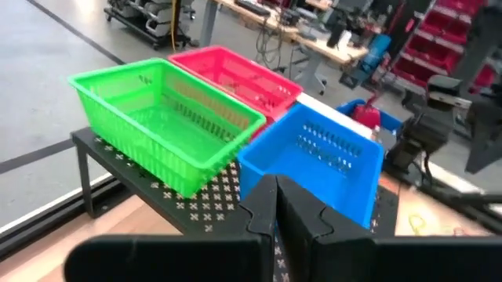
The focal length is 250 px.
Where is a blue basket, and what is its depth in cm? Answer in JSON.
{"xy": [307, 149], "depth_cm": 33.2}
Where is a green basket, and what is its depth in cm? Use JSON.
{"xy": [180, 128], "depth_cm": 30.1}
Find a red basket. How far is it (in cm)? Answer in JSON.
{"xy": [246, 81], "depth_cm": 38.6}
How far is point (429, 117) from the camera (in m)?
0.527
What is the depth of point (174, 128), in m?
0.298
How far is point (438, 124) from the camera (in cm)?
52.2
